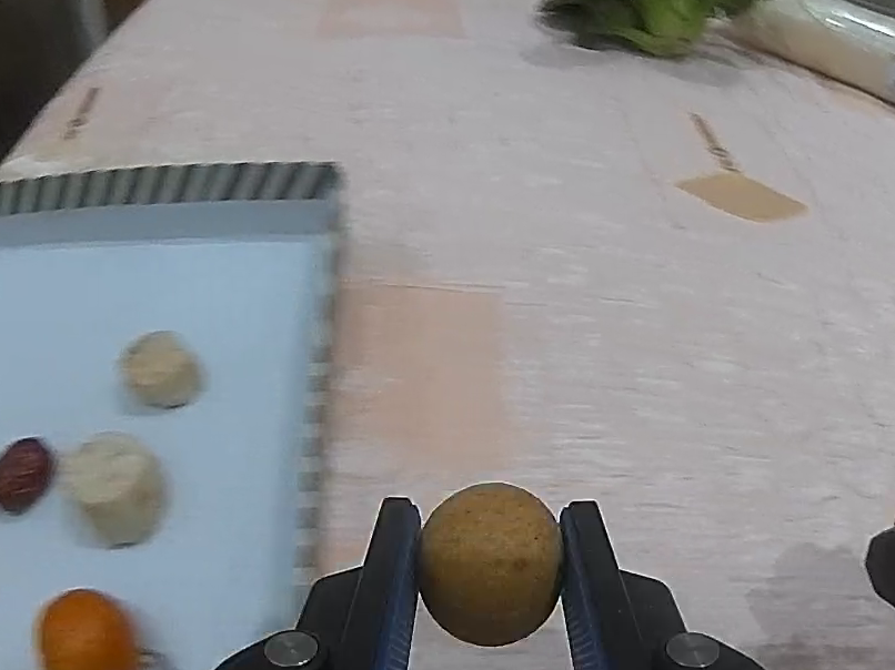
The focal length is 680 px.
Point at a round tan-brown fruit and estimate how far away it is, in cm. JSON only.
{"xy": [492, 578], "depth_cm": 10.3}
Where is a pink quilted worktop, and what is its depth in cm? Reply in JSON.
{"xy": [606, 260], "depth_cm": 29.9}
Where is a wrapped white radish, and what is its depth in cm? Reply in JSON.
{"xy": [884, 66], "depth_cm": 42.9}
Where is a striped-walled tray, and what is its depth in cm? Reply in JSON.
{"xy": [96, 184], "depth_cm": 25.6}
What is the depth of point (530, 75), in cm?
40.8
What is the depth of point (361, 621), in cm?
8.5
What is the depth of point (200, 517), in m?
0.203
